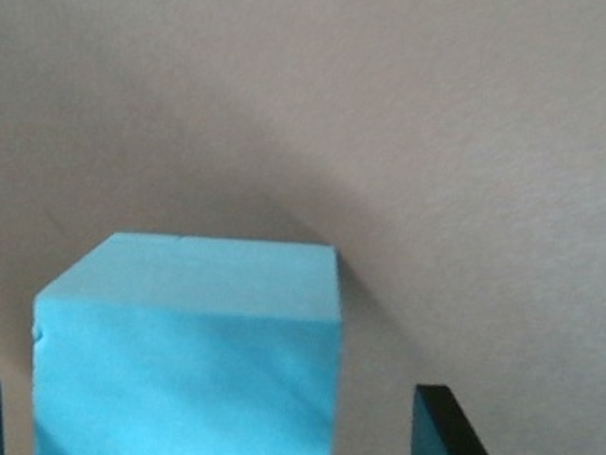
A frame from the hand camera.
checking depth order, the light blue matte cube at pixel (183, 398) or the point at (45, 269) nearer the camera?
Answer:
the light blue matte cube at pixel (183, 398)
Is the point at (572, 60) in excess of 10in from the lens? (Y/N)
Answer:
N
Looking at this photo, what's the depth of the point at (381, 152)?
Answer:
19cm
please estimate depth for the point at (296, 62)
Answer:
18cm
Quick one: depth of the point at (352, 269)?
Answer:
20cm
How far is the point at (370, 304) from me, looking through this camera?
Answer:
20cm
